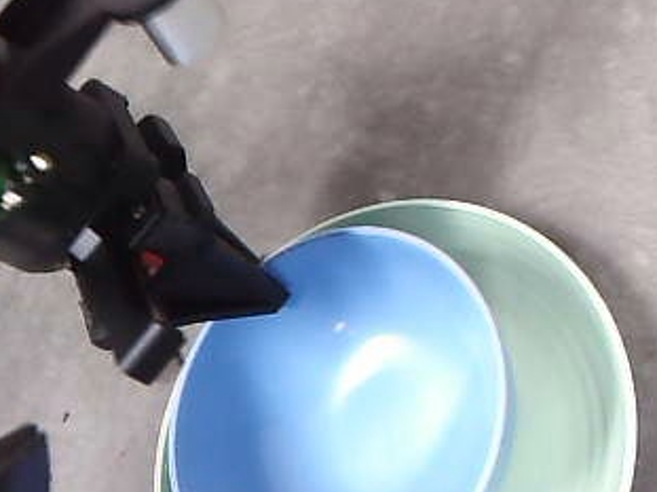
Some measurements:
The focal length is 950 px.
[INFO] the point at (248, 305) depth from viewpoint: 36.1 cm
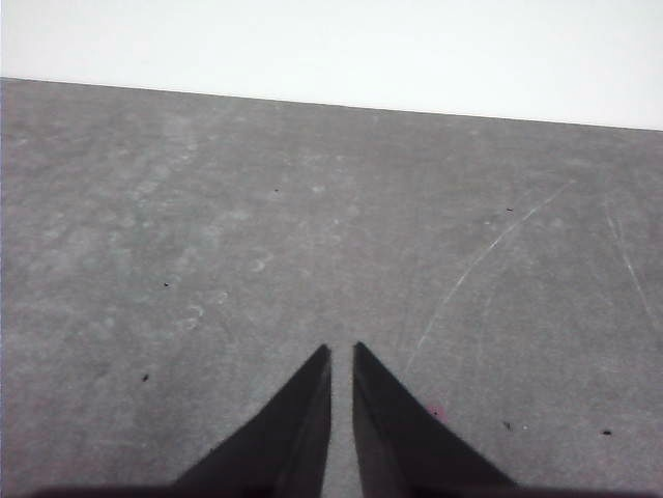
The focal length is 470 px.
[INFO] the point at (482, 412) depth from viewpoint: 25.7 cm
